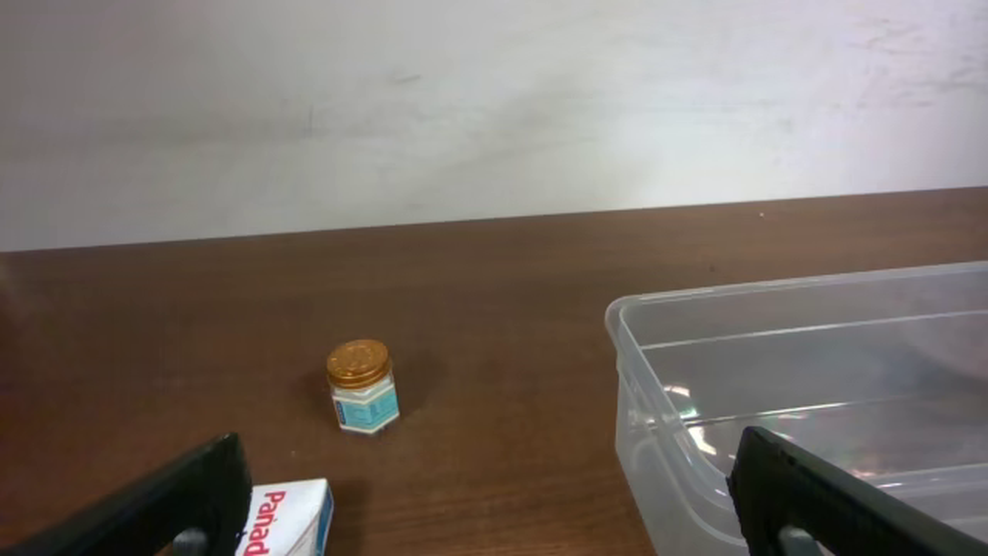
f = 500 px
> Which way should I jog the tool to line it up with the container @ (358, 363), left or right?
Confirmed: left.
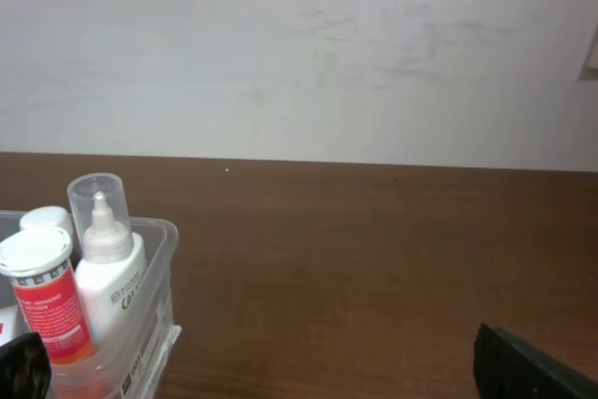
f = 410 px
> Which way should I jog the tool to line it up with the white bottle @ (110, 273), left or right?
Confirmed: left.
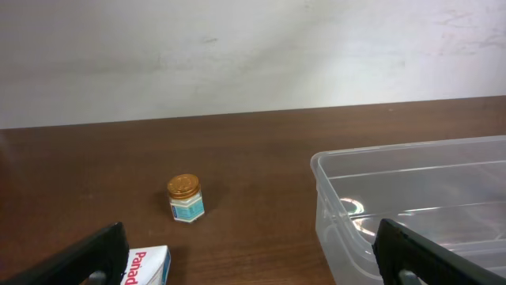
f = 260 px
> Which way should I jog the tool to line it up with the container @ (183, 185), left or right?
Confirmed: left.
